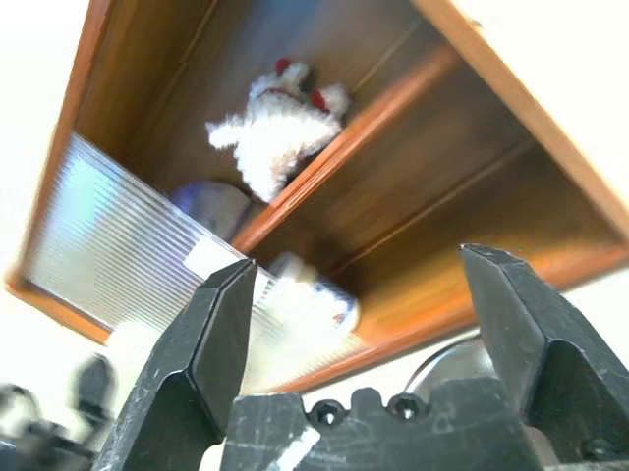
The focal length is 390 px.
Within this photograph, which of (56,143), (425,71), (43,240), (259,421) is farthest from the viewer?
(43,240)

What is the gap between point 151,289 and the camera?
0.400 metres

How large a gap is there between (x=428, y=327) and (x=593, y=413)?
307 millimetres

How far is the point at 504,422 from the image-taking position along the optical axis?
0.183 ft

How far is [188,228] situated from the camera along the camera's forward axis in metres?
0.343

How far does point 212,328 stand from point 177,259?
12.12 inches

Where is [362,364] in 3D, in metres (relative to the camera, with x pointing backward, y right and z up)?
(-0.420, 0.057, -0.141)

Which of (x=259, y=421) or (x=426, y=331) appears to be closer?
(x=259, y=421)

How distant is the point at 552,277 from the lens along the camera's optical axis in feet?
0.892

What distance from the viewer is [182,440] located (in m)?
0.069

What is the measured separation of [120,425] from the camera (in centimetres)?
6.2

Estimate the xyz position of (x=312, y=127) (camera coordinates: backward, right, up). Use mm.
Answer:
(-340, 2, 96)

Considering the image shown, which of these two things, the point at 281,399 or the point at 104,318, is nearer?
the point at 281,399

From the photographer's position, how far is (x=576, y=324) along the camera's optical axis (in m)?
0.069

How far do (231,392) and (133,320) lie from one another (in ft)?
1.340

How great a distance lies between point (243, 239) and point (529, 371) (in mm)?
305

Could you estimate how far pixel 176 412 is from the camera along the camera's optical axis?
0.068 metres

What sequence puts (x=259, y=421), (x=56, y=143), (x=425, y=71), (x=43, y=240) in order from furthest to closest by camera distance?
(x=43, y=240), (x=56, y=143), (x=425, y=71), (x=259, y=421)

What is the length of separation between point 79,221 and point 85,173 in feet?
0.200

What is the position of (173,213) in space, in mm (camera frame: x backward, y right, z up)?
(-338, -119, 19)

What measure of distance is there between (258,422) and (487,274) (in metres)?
0.063

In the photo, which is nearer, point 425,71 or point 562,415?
point 562,415

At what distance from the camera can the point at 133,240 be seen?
36.5 cm
